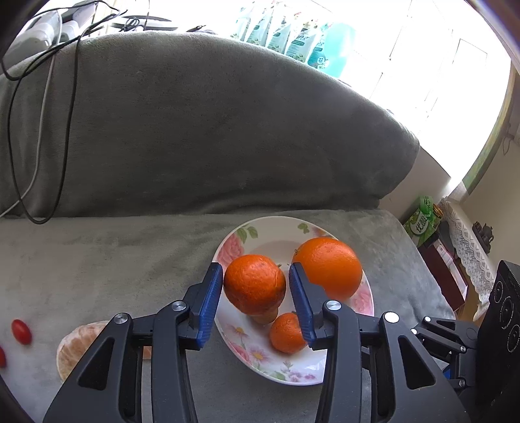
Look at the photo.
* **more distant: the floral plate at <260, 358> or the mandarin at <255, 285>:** floral plate
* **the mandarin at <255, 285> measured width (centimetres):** 3.8
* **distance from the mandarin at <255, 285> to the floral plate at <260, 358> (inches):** 2.9
